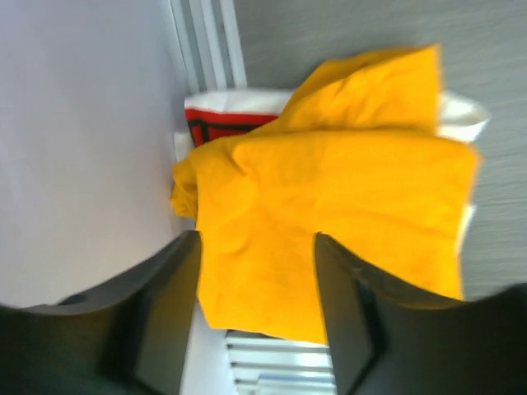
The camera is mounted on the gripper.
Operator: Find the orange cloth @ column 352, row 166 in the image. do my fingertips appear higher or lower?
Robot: lower
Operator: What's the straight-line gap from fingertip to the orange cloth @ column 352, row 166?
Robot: 10.3 centimetres
